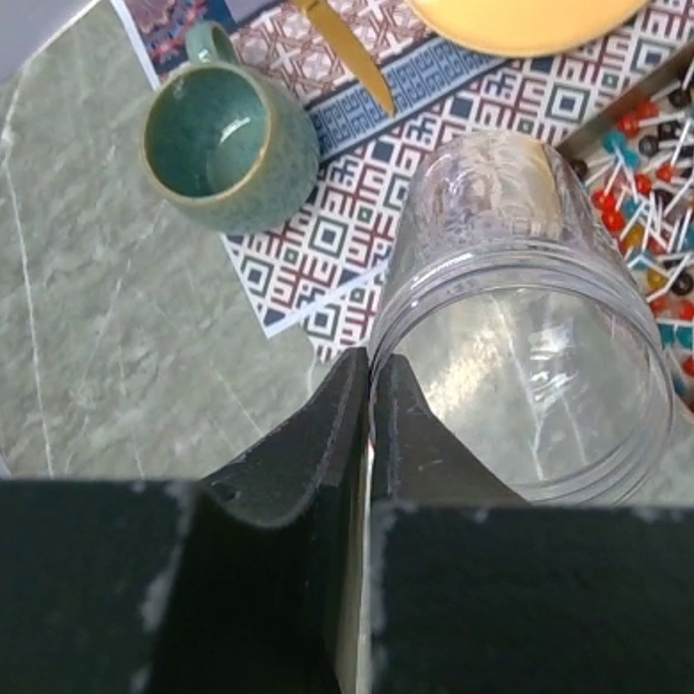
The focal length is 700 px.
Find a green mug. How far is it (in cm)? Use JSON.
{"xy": [228, 155], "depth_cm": 50.5}
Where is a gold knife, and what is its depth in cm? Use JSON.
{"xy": [335, 31], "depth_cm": 50.7}
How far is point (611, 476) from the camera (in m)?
0.15
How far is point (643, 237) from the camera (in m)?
0.43
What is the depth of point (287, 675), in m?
0.06
